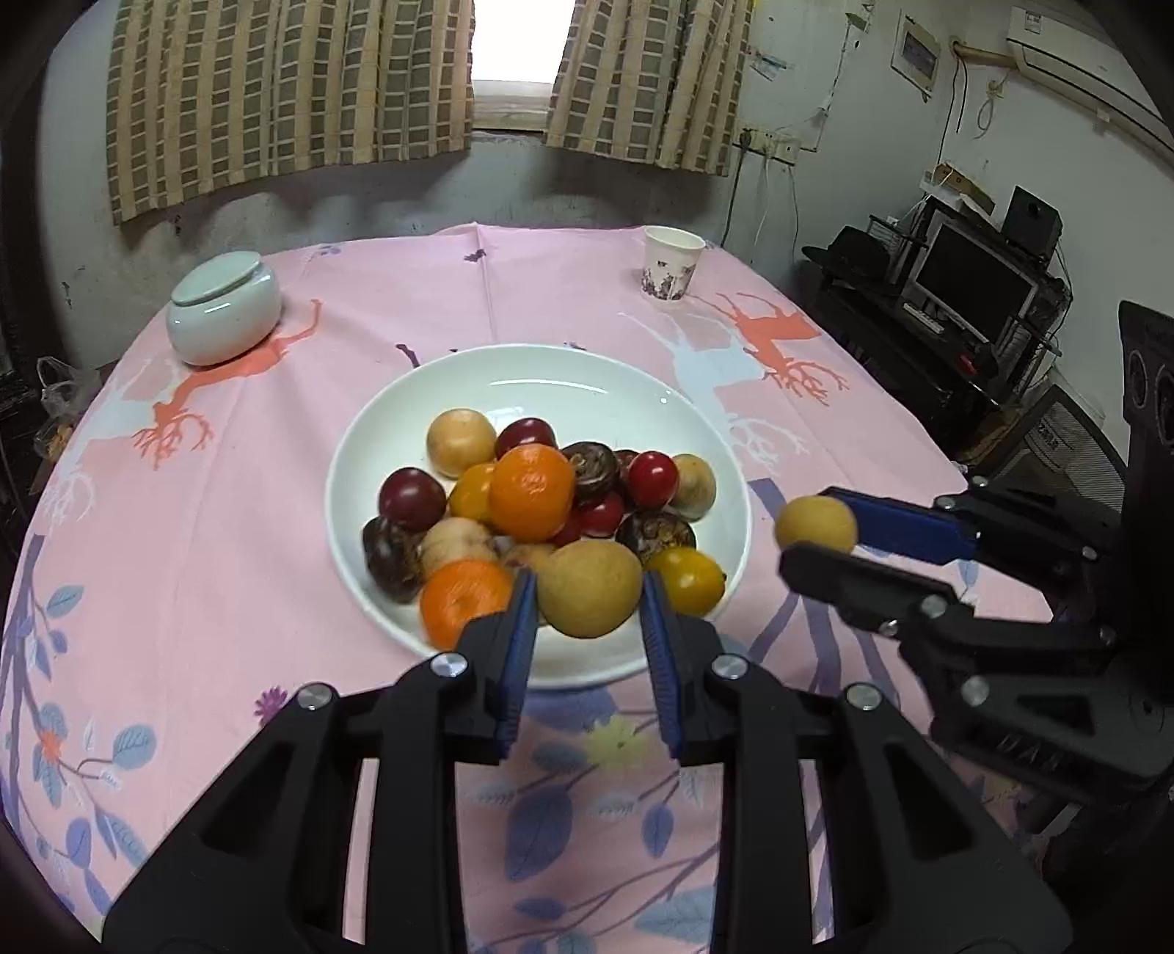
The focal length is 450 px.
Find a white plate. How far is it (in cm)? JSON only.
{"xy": [367, 469], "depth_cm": 25.9}
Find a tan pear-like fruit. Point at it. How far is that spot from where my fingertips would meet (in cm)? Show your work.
Where the fingertips would meet: pixel (585, 583), depth ≈ 13.1 cm
Tan pear-like fruit: pixel (588, 588), depth ≈ 10.7 cm
Ahead = object depth - fingertip depth = 10.7 - 13.1 = -2.4 cm
Right of the fingertips ≈ 0.1 cm
Down from the fingertips ≈ -0.5 cm
Straight-line distance = √(ahead² + right² + down²) = √((-2.4)² + 0.1² + (-0.5)²) = 2.5 cm
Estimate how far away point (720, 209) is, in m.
1.10
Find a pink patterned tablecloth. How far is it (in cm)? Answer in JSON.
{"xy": [221, 513], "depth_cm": 22.9}
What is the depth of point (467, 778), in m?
0.17
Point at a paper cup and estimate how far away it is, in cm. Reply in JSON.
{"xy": [672, 263], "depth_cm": 46.6}
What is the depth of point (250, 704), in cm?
16.0
